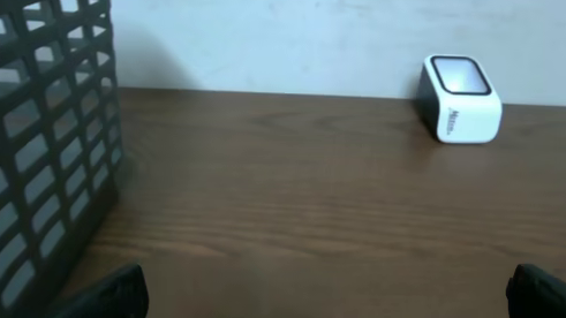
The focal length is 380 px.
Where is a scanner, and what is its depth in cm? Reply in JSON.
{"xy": [460, 98], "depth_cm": 49.3}
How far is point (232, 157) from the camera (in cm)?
44.8
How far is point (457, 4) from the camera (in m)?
0.566
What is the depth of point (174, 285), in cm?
28.9
